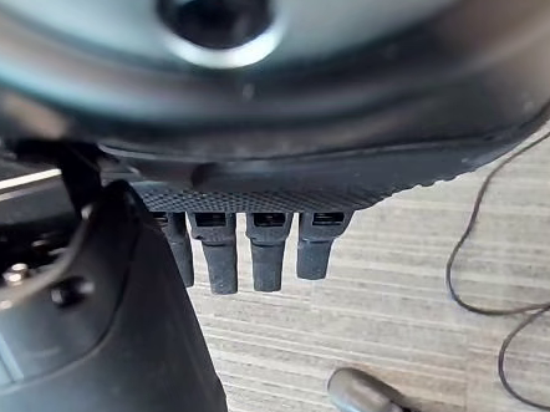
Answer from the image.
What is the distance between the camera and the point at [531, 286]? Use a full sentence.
The point at [531, 286] has a depth from the camera of 23.7 inches.

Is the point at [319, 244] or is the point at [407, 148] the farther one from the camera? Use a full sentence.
Between the point at [319, 244] and the point at [407, 148], the greater distance from the camera belongs to the point at [319, 244].

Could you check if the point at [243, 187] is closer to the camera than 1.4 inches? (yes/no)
no

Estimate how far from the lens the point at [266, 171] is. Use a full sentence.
Relative to the camera, the point at [266, 171] sits at a depth of 2.8 inches.

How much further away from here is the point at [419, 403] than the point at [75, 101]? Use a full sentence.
Relative to the camera, the point at [419, 403] is deeper than the point at [75, 101] by 20.6 inches.

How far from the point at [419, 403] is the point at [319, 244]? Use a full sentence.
A straight line from the point at [319, 244] to the point at [419, 403] would be 21.4 inches long.

